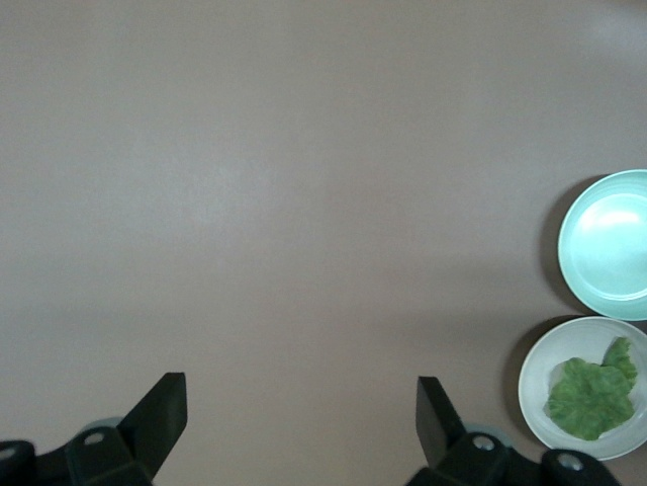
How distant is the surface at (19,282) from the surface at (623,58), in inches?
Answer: 35.2 in.
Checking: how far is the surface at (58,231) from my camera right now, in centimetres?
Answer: 55.8 cm.
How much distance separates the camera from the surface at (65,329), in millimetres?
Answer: 566 mm.
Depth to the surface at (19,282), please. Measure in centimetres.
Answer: 56.4 cm.
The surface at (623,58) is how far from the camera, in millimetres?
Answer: 518 mm.
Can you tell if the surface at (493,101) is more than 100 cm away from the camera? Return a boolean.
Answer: False
